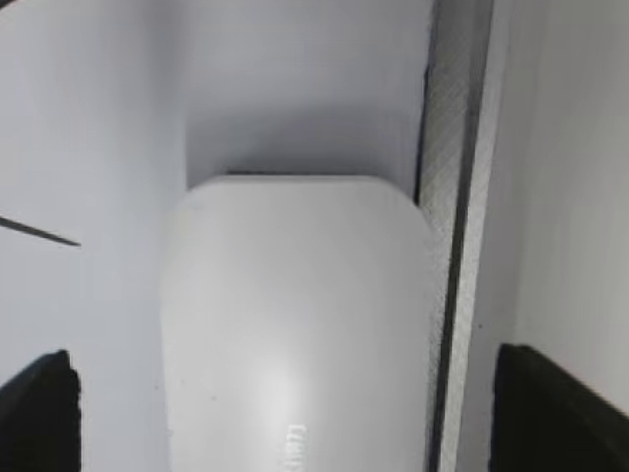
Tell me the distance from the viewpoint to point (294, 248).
About 16.5 centimeters.

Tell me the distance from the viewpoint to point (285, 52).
About 17.0 centimeters.

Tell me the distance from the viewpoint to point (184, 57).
About 17.1 centimeters.

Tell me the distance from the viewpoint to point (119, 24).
About 16.9 centimeters.

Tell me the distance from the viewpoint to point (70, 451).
About 11.3 centimeters.

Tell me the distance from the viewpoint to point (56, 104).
About 17.5 centimeters.

